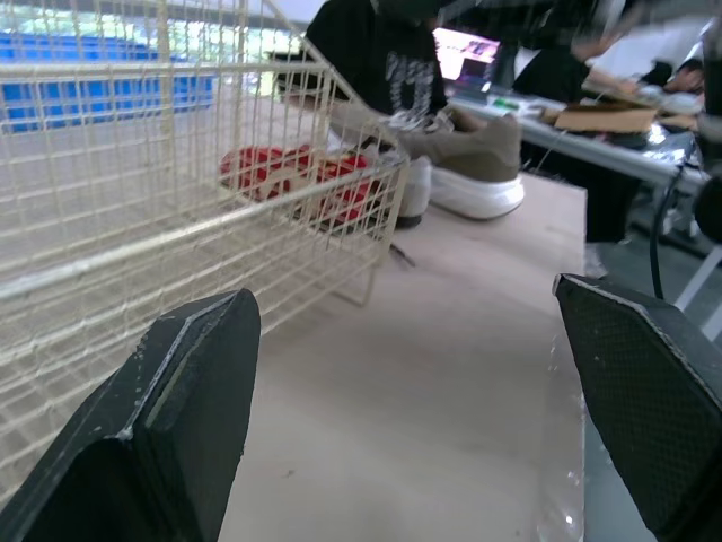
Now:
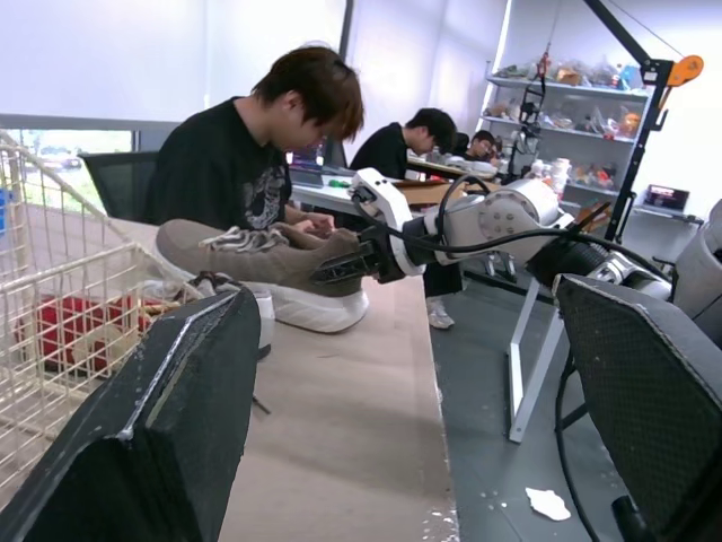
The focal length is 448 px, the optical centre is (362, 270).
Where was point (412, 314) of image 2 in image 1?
[567, 223]
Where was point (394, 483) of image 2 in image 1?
[525, 342]
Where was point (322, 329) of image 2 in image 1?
[471, 214]
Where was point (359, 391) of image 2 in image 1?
[501, 269]
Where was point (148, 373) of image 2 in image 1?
on the gripper
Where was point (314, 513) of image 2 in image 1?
[445, 343]
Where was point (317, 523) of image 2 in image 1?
[447, 350]
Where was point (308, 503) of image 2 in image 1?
[441, 335]
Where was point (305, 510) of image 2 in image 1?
[437, 339]
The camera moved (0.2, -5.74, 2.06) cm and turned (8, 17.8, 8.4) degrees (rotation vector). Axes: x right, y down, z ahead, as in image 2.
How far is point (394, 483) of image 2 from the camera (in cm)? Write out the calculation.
In image 1: (525, 342)
Lens distortion: small
With the camera's turn undone = (525, 342) rotated by (-8, -17.8, -8.4) degrees = (395, 387)
Disparity in y = 387 - 483 = -96 px
Pixels from centre = 387 - 270 = 117 px
Depth = (focal length × move down - pixels from centre × move ahead) / disparity = (448 × (-5.74) - 117 × 2.06) / (-96) = (-2571.52 - 241.02) / (-96) = -2812.54 / (-96) = 29.3 cm
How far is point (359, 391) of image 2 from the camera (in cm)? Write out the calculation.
In image 1: (501, 269)
Lens distortion: small
With the camera's turn undone = (501, 269) rotated by (-8, -17.8, -8.4) degrees = (361, 321)
Disparity in y = 321 - 391 = -70 px
Pixels from centre = 321 - 270 = 51 px
Depth = (focal length × move down - pixels from centre × move ahead) / disparity = (448 × (-5.74) - 51 × 2.06) / (-70) = (-2571.52 - 105.06) / (-70) = -2676.58 / (-70) = 38.2 cm
